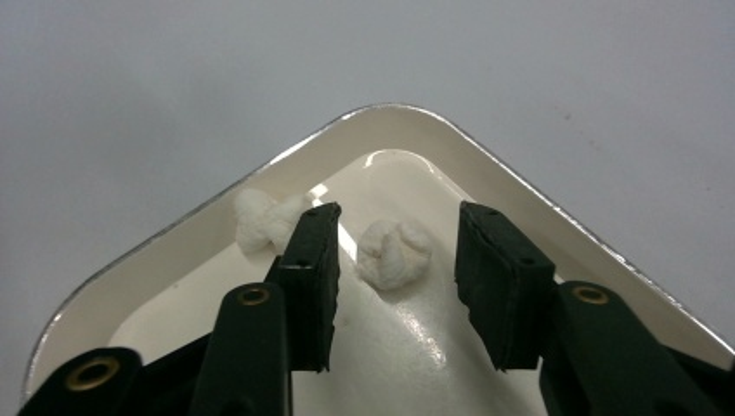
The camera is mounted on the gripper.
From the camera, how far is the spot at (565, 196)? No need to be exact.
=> 133 millimeters
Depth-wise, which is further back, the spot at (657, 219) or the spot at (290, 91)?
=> The spot at (290, 91)
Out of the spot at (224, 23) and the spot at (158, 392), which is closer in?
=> The spot at (158, 392)
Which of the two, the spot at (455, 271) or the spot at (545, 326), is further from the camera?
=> The spot at (455, 271)
